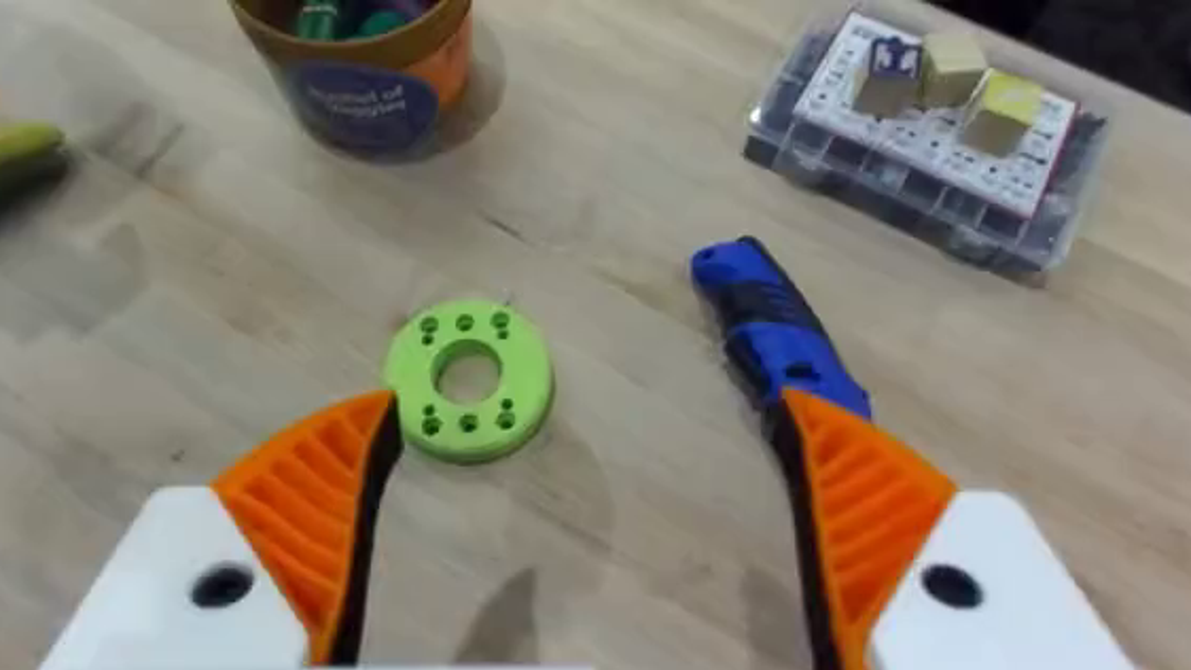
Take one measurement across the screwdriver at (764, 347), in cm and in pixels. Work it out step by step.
True span ≈ 4.8 cm
Edge pixels: (736, 366), (814, 315)
Span in the image = √((814 − 736)² + (366 − 315)²) = 93 px
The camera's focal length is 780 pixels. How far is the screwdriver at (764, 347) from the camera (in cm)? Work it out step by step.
Distance from the camera = focal length × true span ÷ span in the image = 780 × 4.8 ÷ 93 = 40.3 cm
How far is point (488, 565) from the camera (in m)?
0.396
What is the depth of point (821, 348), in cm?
39.1
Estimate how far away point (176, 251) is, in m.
0.460
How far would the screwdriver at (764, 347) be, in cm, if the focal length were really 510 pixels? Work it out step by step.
Distance from the camera = focal length × true span ÷ span in the image = 510 × 4.8 ÷ 93 = 26.3 cm
